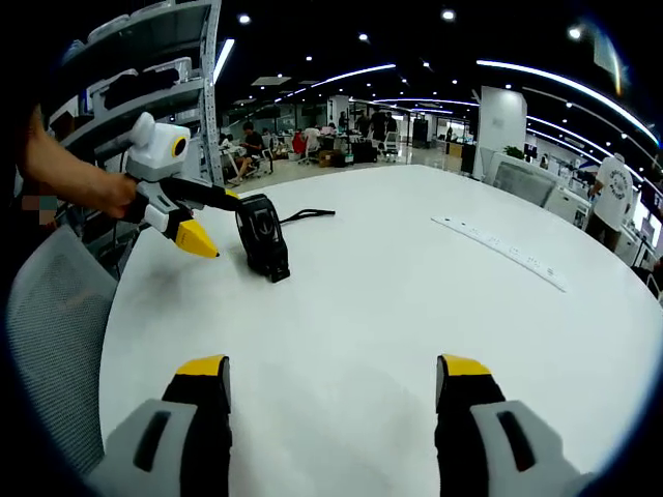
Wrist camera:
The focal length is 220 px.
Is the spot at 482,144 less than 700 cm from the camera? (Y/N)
Y
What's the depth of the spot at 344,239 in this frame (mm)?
Close to 332 mm.
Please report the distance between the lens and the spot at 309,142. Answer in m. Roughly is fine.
It's about 4.61 m away.
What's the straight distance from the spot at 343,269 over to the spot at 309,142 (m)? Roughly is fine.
roughly 5.12 m
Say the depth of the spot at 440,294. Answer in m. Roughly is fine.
I'd estimate 0.23 m.
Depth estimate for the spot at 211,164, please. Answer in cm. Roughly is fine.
It's roughly 85 cm from the lens.
